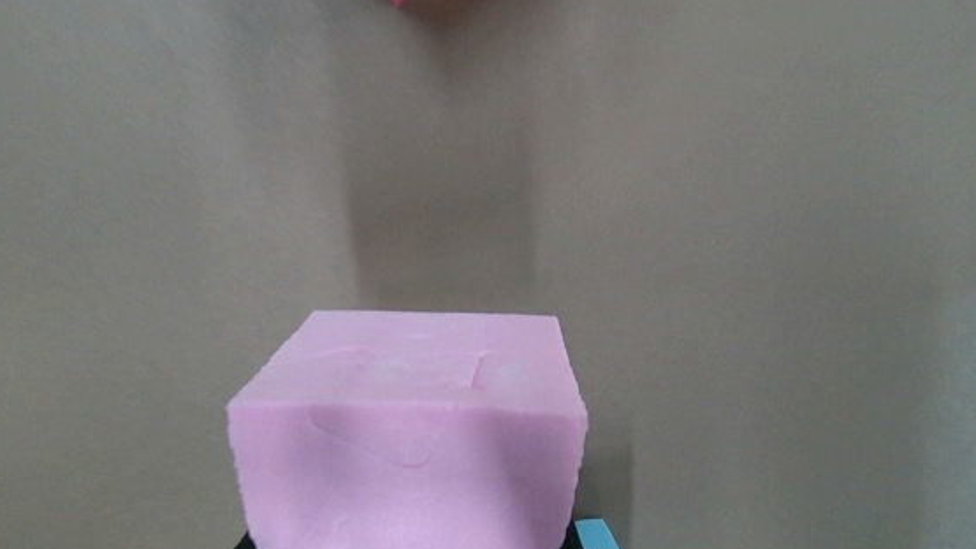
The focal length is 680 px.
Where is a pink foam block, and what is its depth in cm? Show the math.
Pixel: (410, 442)
Edges: (243, 499), (572, 499)
Apparent span = 572 - 243 = 329 px
Actual span: about 5.7 cm
Distance from the camera = focal length * actual span / apparent span = 680 * 5.7 / 329 = 11.8 cm
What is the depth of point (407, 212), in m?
0.237
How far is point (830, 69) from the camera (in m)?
0.243
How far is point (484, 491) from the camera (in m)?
0.115
